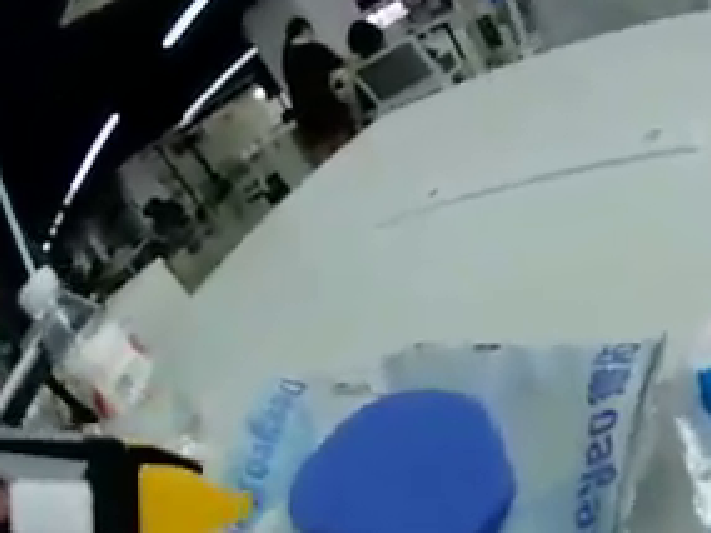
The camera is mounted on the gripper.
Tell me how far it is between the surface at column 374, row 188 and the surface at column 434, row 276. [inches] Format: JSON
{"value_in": 12.5}
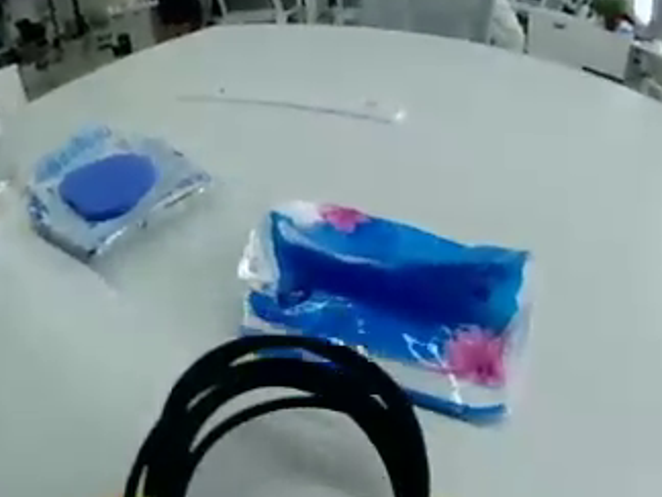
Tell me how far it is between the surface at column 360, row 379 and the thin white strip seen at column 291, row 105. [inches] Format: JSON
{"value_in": 15.2}
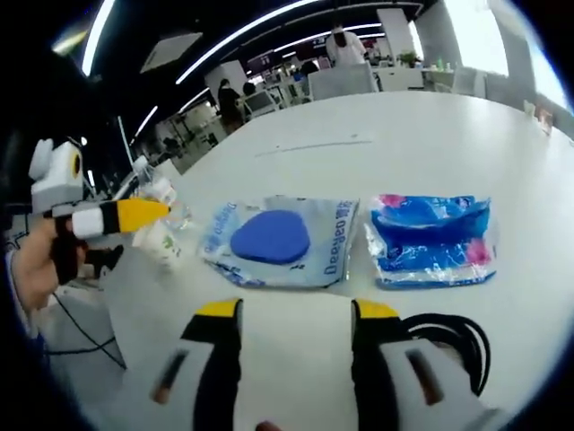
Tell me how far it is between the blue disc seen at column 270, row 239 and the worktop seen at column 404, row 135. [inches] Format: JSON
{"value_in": 13.3}
